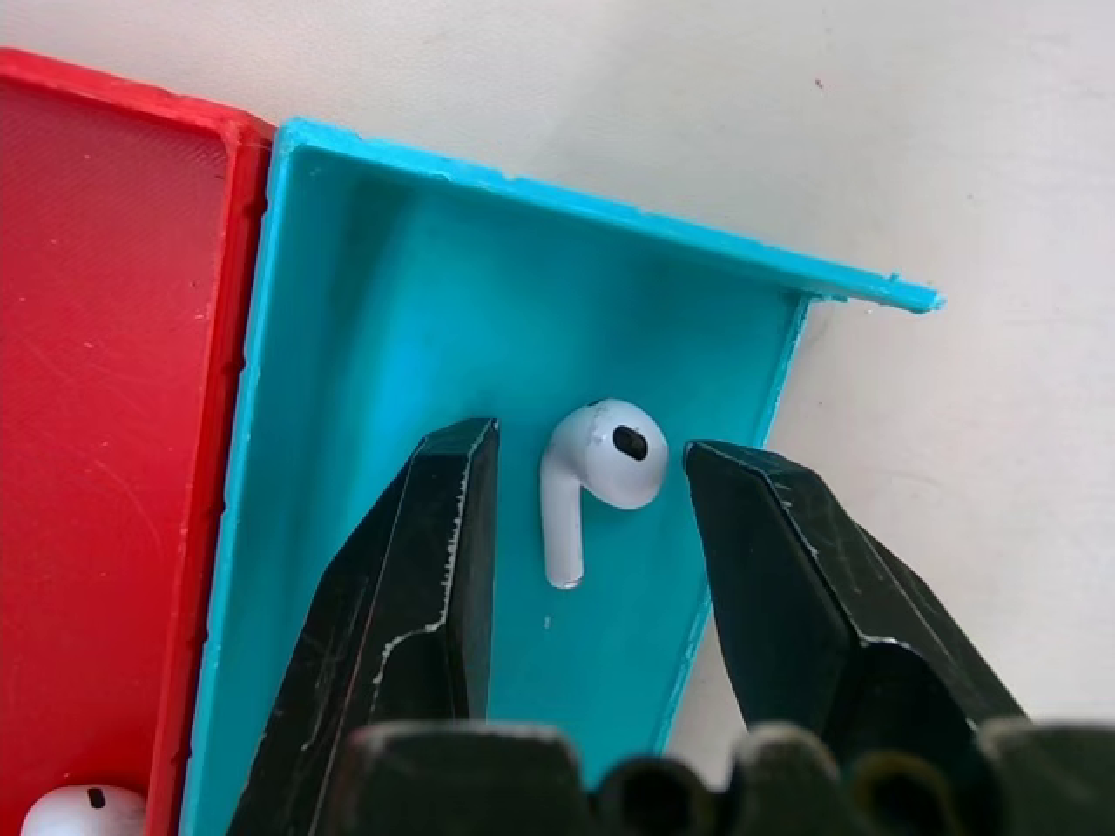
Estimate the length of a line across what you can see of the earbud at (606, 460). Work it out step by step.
True span ≈ 2.4 cm
Opposite edges: (542, 534), (646, 415)
Apparent span = √((646 - 542)² + (534 - 415)²) = 158 px
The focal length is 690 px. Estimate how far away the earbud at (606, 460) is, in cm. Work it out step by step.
Distance = focal length · true span / apparent span = 690 · 2.4 / 158 = 10.5 cm
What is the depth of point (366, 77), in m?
0.095
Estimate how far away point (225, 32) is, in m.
0.091
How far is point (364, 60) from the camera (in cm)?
9.5
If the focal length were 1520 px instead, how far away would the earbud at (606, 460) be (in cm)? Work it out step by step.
Distance = focal length · true span / apparent span = 1520 · 2.4 / 158 = 23.1 cm
